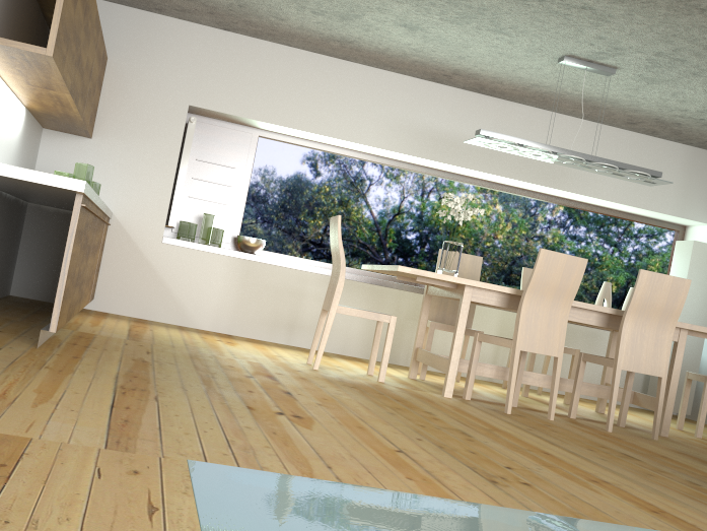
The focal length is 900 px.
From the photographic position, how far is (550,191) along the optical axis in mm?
8250

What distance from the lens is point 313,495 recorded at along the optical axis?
2.33m

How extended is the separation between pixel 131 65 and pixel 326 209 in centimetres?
207

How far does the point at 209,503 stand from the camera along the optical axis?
205 cm

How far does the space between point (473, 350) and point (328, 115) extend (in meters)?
2.70

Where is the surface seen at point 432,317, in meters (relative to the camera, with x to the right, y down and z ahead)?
(0.62, 0.41, 7.12)

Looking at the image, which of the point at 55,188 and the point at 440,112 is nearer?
the point at 55,188

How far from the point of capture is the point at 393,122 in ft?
25.3

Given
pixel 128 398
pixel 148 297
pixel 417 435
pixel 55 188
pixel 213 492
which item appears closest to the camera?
pixel 213 492

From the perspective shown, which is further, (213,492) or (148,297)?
(148,297)

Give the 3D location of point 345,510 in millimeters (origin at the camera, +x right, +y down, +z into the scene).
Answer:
(-21, 611, 2242)

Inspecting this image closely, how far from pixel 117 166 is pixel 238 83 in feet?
3.95

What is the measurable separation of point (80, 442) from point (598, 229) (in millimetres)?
6985

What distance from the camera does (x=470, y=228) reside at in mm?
8338

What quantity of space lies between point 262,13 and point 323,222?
2.03 m

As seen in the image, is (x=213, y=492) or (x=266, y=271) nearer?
(x=213, y=492)

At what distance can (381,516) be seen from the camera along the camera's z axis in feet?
7.40

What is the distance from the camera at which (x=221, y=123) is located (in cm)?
778

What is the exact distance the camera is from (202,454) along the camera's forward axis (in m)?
2.56

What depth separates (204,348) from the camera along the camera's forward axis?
576 centimetres

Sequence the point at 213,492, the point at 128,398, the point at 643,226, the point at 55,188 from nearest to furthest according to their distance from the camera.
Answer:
the point at 213,492
the point at 128,398
the point at 55,188
the point at 643,226

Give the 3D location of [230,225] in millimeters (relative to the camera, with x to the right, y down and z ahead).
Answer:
(-1066, -343, 7779)

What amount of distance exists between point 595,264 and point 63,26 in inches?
228
